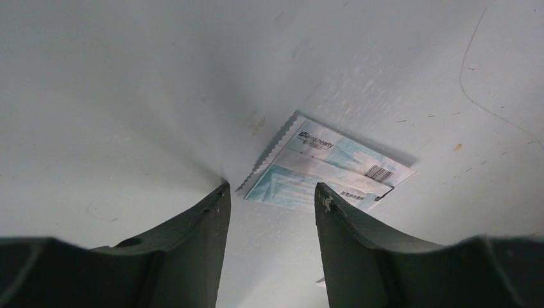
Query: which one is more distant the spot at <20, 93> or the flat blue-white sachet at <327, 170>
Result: Looks like the flat blue-white sachet at <327, 170>.
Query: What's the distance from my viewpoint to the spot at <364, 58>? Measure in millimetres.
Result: 115 mm from the camera.
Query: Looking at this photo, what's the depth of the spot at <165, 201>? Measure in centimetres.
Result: About 14.5 cm from the camera.
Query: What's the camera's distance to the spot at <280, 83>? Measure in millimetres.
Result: 113 mm from the camera.
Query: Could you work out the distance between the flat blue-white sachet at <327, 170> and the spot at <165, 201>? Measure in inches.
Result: Just about 3.6 in.
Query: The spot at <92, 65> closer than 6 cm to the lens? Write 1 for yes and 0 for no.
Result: 0
